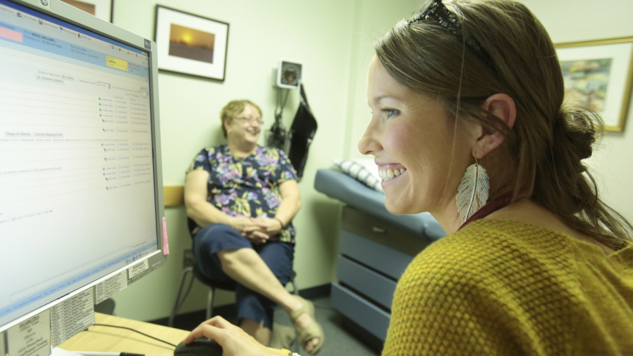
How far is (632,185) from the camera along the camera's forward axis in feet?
5.94

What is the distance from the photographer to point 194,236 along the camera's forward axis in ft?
6.56

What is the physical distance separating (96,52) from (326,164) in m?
2.19

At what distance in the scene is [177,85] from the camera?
207 centimetres

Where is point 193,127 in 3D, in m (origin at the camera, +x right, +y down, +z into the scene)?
(-0.69, -0.28, 2.16)

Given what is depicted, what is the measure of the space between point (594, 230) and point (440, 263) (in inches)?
14.4

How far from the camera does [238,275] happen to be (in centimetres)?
170

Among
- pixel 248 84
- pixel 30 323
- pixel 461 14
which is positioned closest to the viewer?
pixel 30 323

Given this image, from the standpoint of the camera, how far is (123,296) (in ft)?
6.76

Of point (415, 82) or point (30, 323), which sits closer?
point (30, 323)

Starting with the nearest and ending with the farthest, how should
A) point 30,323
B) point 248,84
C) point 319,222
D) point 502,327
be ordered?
point 502,327
point 30,323
point 248,84
point 319,222

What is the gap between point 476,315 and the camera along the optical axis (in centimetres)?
40

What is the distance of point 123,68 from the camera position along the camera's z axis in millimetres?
625

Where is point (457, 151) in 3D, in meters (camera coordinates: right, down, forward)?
(0.24, -0.04, 0.65)

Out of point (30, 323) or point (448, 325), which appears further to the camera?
point (30, 323)

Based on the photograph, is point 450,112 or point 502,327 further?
point 450,112

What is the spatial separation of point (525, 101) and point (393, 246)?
1.51m

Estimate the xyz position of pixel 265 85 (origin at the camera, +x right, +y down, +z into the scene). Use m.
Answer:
(-0.32, -0.57, 2.37)

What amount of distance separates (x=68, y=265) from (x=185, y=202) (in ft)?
4.90

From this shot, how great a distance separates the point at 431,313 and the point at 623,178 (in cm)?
198

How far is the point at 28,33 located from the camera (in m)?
0.47

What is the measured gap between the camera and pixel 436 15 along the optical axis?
625 millimetres

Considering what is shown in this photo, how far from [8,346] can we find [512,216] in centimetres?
67
